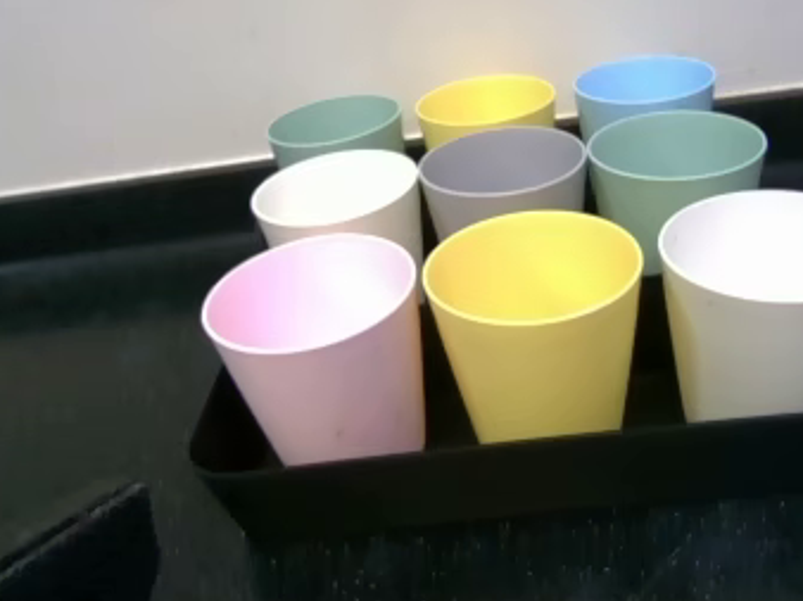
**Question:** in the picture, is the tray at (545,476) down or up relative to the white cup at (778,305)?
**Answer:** down

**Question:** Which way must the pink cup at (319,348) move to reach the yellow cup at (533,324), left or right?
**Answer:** right

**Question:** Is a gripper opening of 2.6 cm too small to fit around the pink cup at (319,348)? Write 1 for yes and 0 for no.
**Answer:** 1

